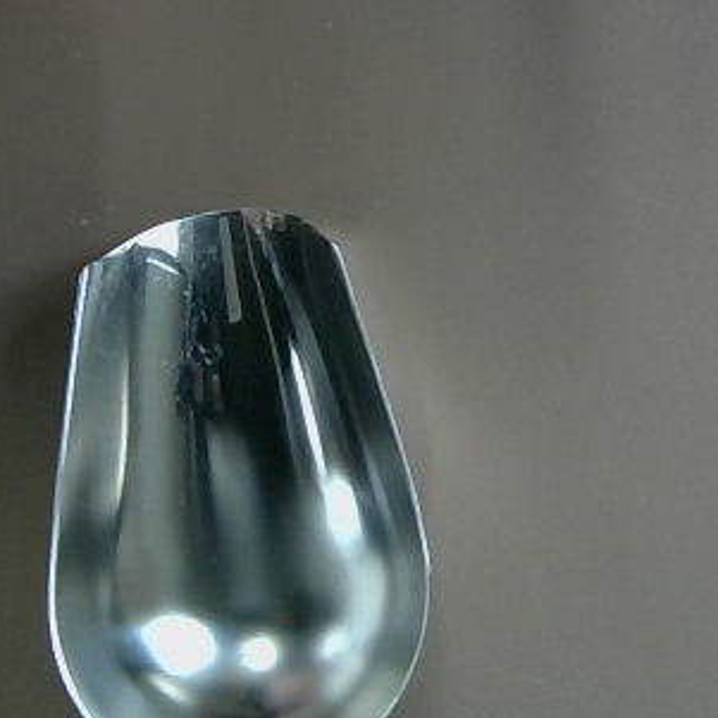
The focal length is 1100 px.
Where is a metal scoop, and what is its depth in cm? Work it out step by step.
Position in the image: (234, 530)
Edges: (53, 524), (423, 524)
Size in the image = 423 - 53 = 370 px
True size ≈ 9.5 cm
Distance = focal length * true size / size in the image = 1100 * 9.5 / 370 = 28.2 cm
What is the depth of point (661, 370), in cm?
31.3
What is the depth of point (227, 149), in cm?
31.1
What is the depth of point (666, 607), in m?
0.317
